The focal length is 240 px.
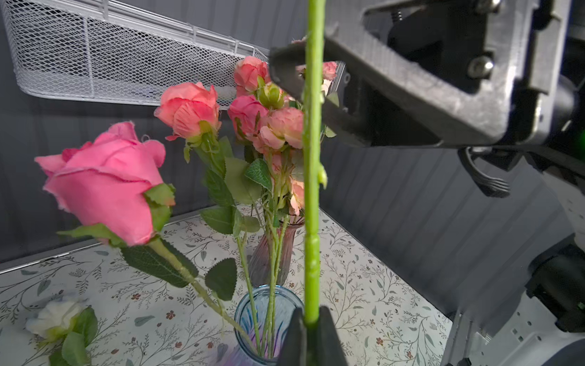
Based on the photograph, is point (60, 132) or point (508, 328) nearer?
point (508, 328)

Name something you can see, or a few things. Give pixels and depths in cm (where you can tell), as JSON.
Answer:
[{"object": "cream-white rose", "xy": [54, 317], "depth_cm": 40.4}, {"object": "leaning pink rose", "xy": [105, 182], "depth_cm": 12.5}, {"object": "blue-and-purple glass vase", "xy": [253, 313]}]

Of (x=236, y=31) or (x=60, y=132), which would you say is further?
(x=236, y=31)

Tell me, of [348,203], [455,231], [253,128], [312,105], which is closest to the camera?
[312,105]

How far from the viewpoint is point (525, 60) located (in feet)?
0.290

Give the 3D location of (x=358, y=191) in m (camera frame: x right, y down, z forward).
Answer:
(0.259, 0.031, 0.901)

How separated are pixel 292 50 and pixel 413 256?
84.5 centimetres

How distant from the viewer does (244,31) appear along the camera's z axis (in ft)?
1.935

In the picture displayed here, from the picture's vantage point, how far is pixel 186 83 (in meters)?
0.277

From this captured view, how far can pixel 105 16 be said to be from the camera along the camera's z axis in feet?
1.316

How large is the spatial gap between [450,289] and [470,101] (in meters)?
0.855

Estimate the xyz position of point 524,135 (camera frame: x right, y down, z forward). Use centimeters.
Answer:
(9.5, -1.8, 9.0)

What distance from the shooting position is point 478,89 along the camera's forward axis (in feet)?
0.272

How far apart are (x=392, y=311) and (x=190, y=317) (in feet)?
1.697

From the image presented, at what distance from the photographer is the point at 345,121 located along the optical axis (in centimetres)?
14.3

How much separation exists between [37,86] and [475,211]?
0.930 metres

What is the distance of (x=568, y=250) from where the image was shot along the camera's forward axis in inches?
11.83

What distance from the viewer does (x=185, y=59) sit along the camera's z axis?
0.495m
